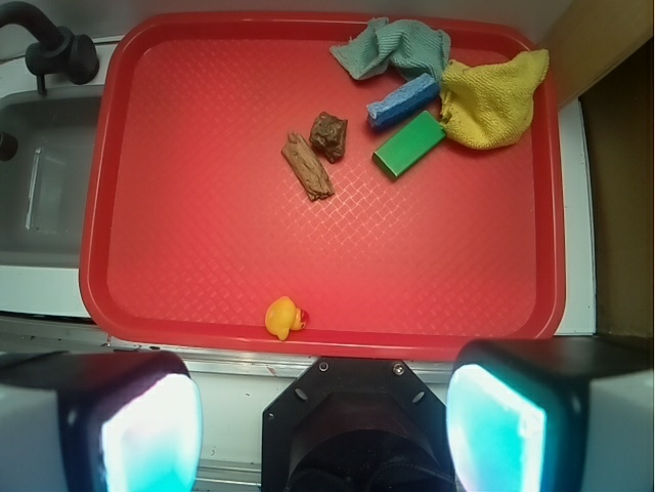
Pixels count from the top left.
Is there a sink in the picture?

Yes, there is a grey sink at the left side.

depth of the tray @ (205, 205)
Use cm. No need to be exact.

30

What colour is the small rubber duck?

Yellow with an orange-red beak

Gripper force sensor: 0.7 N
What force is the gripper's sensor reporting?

0.7 N

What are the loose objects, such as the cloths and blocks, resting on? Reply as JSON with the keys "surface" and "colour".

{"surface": "tray", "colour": "red"}

